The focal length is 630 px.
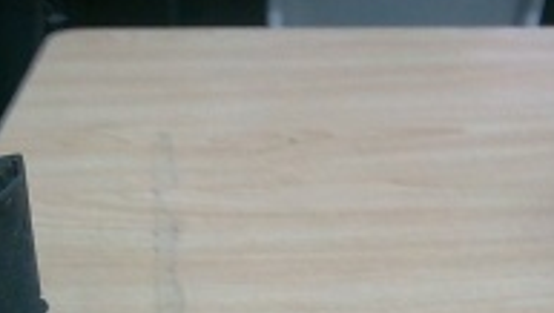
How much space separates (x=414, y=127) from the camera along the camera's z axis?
13.10 inches

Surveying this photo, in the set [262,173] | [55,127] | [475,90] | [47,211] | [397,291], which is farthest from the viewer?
[475,90]

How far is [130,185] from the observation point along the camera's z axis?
0.268 meters

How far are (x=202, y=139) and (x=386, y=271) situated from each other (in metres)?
0.128

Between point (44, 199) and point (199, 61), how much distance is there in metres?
0.181

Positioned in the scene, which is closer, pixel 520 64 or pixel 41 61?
pixel 41 61

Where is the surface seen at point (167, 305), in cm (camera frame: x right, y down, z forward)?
(-3.5, 4.8, 19.9)

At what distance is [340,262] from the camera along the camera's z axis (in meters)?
0.224

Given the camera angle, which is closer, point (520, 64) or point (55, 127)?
point (55, 127)

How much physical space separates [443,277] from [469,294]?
0.011 meters

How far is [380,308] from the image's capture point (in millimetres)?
202

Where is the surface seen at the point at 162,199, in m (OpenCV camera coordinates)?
(-0.047, 0.018, 0.258)

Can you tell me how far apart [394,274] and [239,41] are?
272 mm

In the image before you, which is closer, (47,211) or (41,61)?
(47,211)

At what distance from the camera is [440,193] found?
271mm

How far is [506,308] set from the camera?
8.02 inches

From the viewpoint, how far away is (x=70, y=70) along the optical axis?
0.387 metres

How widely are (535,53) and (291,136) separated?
9.33 inches

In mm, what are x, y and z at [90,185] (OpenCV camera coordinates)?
(-80, 12, 267)

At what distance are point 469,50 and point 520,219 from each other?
8.96 inches

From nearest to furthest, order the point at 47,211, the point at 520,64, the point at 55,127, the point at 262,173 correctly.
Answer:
the point at 47,211, the point at 262,173, the point at 55,127, the point at 520,64

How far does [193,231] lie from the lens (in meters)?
0.239

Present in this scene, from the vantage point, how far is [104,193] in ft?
0.855
